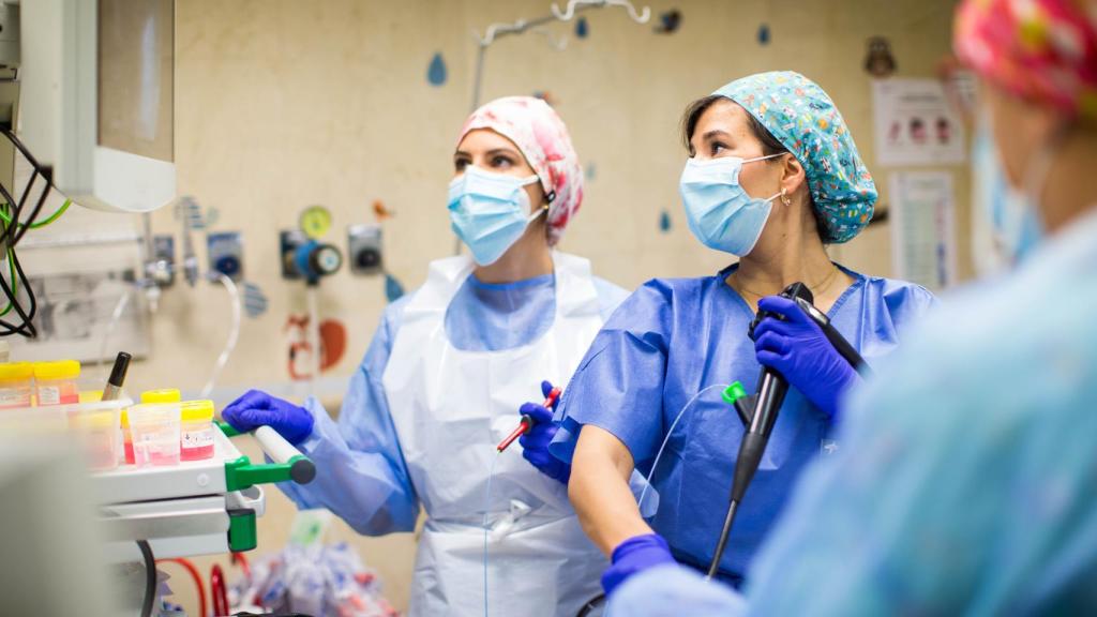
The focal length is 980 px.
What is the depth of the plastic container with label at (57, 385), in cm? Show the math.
Edge pixels: (33, 378), (79, 378)
Real size ≈ 6.2 cm
Apparent size = 79 - 33 = 46 px
Distance from the camera = focal length · real size / apparent size = 980 · 6.2 / 46 = 132.1 cm
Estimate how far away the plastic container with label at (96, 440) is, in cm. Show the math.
Edge pixels: (96, 408), (96, 469)
Real size ≈ 6.9 cm
Apparent size = 469 - 408 = 61 px
Distance from the camera = focal length · real size / apparent size = 980 · 6.9 / 61 = 110.9 cm
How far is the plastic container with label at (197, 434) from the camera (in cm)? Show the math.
Edge pixels: (197, 400), (197, 460)
Real size ≈ 7.3 cm
Apparent size = 460 - 400 = 60 px
Distance from the camera = focal length · real size / apparent size = 980 · 7.3 / 60 = 119.2 cm
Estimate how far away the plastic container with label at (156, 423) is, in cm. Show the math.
Edge pixels: (153, 390), (153, 465)
Real size ≈ 9.0 cm
Apparent size = 465 - 390 = 75 px
Distance from the camera = focal length · real size / apparent size = 980 · 9.0 / 75 = 117.6 cm
